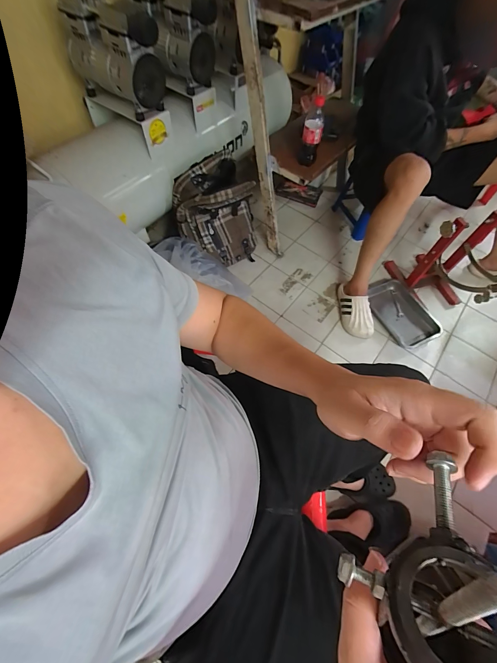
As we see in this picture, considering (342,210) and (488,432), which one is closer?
(488,432)

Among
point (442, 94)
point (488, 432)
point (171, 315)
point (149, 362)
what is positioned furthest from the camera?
point (442, 94)

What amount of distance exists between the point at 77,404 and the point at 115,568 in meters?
0.108

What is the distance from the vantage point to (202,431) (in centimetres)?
32.3

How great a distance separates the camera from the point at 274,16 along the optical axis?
0.675m

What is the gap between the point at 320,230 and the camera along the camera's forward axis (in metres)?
1.430

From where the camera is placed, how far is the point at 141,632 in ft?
0.857

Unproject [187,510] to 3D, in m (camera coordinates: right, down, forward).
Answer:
(-0.059, 0.174, 0.281)

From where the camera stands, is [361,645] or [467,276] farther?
[467,276]

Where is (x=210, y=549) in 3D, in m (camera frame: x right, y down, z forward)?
(-0.039, 0.222, 0.294)

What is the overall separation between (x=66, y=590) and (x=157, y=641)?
0.576ft

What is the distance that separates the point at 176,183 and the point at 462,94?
1.005 meters

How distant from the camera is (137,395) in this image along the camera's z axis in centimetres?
22.4

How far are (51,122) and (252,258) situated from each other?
31.79 inches

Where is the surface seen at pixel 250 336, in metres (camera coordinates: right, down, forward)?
(0.003, 0.005, 0.340)

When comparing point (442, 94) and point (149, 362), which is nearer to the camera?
point (149, 362)

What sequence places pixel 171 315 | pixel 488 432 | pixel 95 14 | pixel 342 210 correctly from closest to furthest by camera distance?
pixel 488 432
pixel 171 315
pixel 95 14
pixel 342 210

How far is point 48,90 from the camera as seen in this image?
0.860m

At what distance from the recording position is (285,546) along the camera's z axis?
37.7 cm

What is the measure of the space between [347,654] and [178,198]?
1.130 meters

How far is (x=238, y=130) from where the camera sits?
1.102 metres

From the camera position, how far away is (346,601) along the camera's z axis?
6.50 inches

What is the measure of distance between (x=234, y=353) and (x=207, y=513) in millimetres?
175
